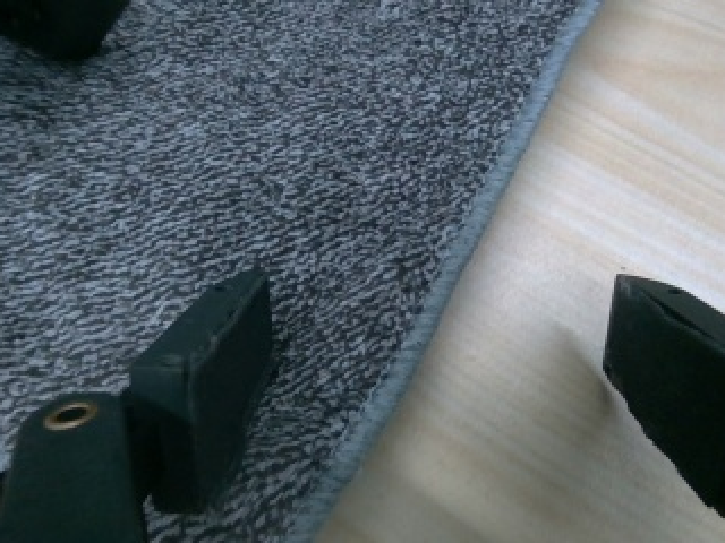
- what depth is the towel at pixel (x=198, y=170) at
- I'd say 10.3 centimetres.
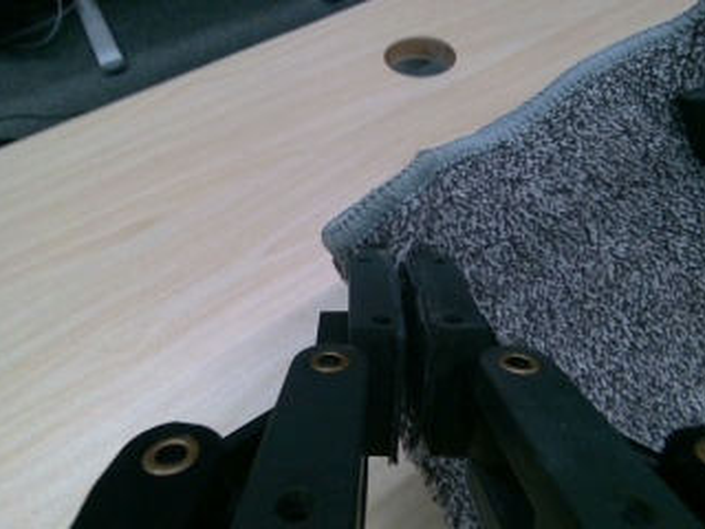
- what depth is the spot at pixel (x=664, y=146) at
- I'd say 11.7 centimetres.
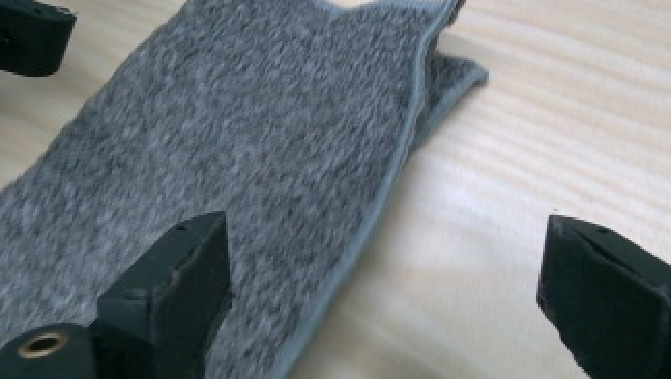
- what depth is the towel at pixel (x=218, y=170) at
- I'd say 17.2 centimetres.
